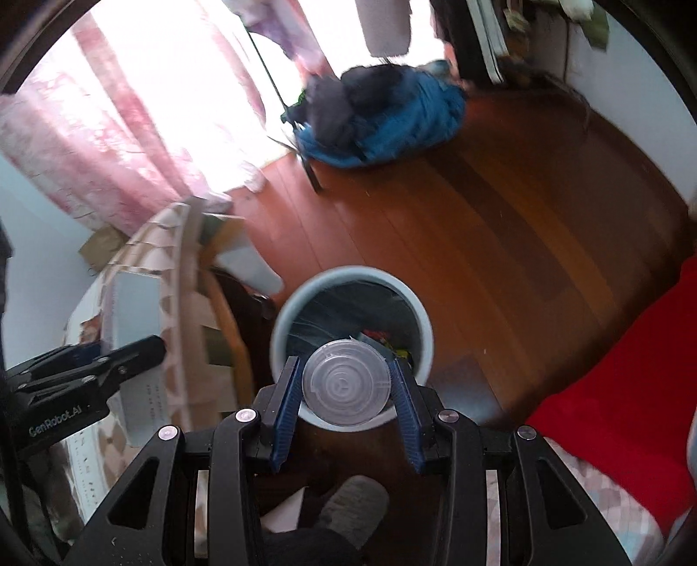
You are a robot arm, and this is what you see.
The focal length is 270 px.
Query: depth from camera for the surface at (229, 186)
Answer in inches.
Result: 41 inches
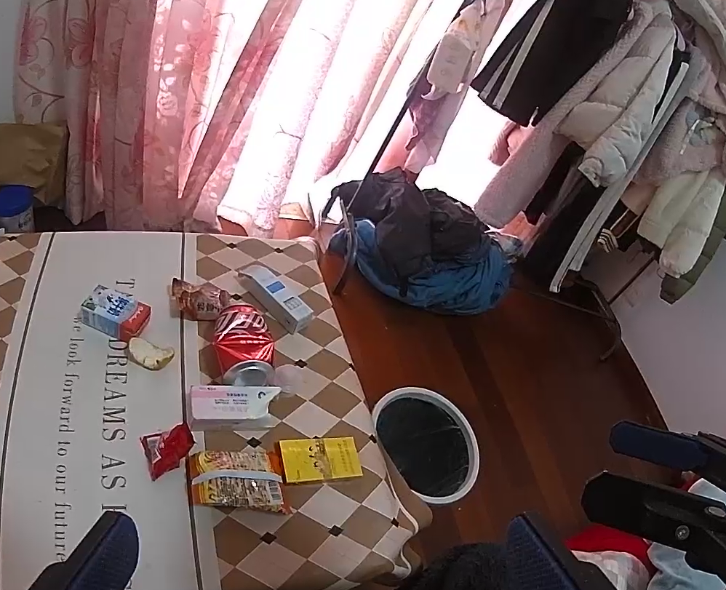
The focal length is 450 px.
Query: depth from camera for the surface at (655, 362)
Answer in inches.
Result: 73 inches
